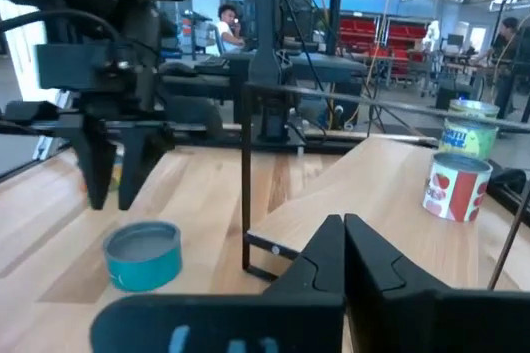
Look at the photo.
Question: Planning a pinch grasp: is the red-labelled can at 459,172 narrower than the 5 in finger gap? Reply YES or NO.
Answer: YES.

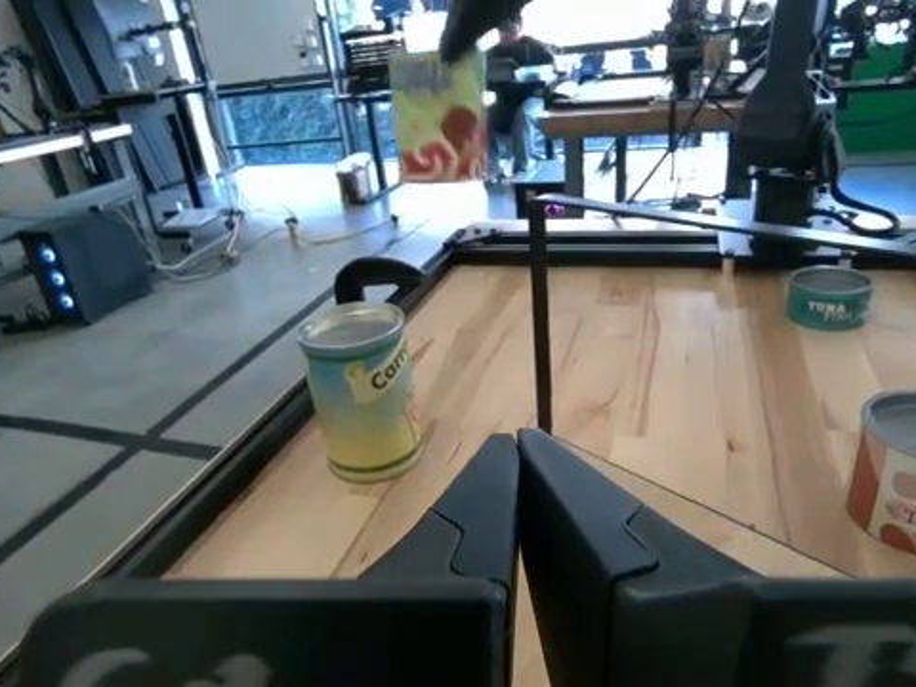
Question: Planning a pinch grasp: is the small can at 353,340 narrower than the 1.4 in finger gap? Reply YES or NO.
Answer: NO.

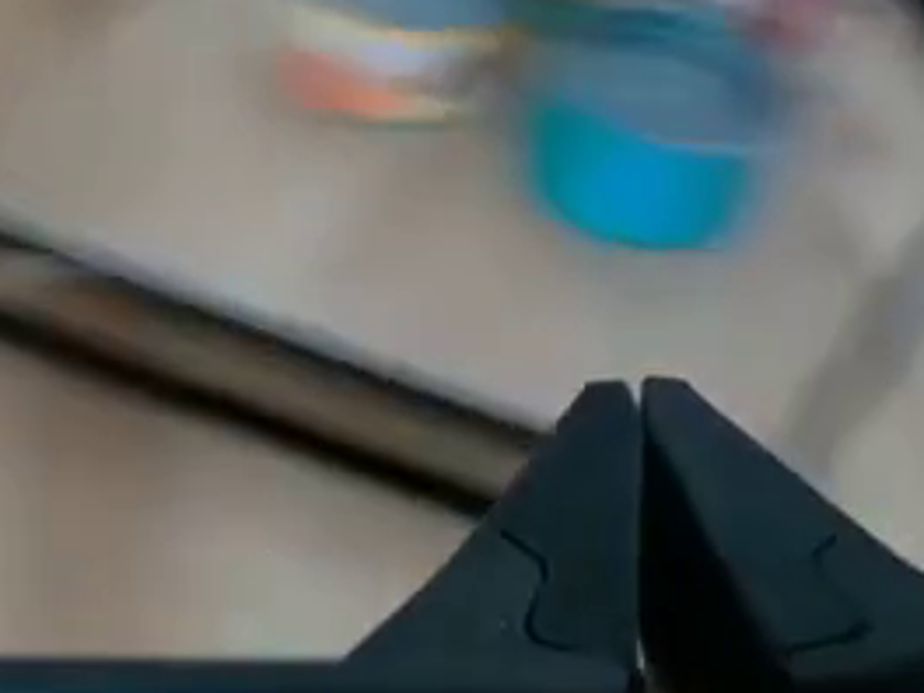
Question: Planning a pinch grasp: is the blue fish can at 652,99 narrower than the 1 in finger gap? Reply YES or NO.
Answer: NO.

